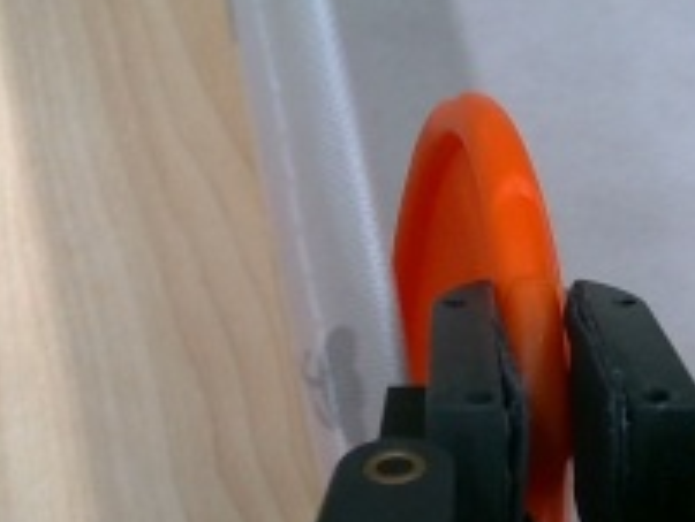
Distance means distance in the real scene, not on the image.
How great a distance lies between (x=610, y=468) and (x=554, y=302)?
0.110 feet

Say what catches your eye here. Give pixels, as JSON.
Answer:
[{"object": "orange disc", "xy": [475, 202]}]

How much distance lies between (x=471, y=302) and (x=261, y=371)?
19.4 cm

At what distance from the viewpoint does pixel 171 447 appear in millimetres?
285

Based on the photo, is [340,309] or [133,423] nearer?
[340,309]

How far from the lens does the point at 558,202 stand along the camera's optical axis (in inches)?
12.07

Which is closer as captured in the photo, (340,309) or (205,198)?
(340,309)

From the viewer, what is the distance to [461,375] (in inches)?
3.23

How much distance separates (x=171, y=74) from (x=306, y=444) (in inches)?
5.98

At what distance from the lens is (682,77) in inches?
12.47

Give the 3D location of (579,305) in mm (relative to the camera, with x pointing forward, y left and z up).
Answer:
(100, -32, -6)

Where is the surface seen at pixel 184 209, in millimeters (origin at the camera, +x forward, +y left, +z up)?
(300, 60, 19)

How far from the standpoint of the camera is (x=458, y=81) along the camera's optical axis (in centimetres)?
31.4

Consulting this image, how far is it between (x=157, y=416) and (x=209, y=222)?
7.4 cm

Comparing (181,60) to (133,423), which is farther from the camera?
(181,60)

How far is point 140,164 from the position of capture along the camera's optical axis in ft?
0.991

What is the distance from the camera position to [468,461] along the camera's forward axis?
75 mm

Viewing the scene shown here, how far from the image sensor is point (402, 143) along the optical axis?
0.309 m
